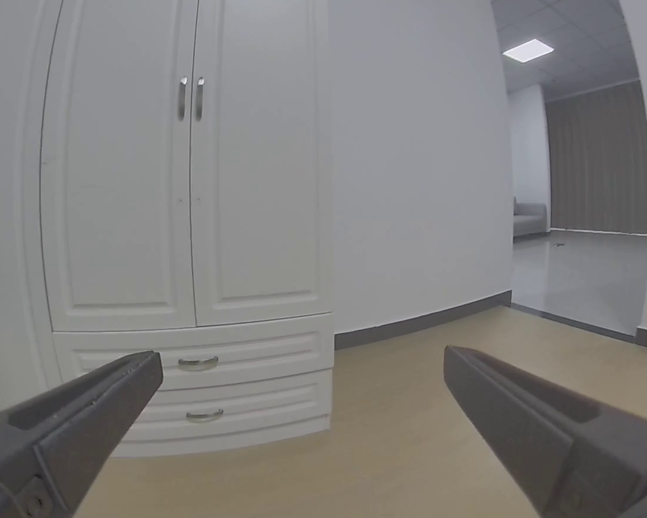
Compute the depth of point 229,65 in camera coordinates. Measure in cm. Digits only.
68.2
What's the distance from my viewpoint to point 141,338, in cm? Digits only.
72.9
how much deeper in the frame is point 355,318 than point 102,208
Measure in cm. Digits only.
99.8
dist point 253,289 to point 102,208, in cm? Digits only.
44.7
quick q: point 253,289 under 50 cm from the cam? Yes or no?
No
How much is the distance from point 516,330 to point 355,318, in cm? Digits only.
100.5
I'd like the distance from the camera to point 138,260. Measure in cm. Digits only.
69.7
